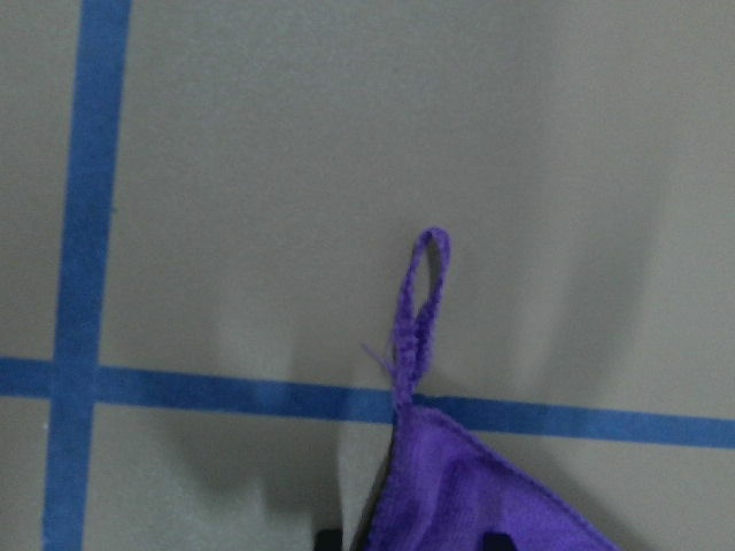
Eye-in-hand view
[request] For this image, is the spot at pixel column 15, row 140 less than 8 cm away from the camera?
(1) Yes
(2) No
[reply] (2)
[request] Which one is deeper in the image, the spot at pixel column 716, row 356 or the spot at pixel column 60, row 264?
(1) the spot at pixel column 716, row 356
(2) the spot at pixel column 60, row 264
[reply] (1)
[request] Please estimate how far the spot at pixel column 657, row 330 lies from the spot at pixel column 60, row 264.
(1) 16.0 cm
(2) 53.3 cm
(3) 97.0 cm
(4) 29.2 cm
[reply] (1)
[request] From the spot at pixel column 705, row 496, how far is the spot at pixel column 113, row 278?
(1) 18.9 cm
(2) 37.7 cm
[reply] (1)
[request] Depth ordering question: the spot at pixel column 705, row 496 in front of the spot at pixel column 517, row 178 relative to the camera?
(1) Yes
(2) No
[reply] (2)
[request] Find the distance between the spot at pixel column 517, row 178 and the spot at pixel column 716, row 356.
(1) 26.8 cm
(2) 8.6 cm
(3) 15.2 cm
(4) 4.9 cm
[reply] (2)
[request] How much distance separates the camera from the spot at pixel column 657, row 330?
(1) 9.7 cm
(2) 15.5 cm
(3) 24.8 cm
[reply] (2)
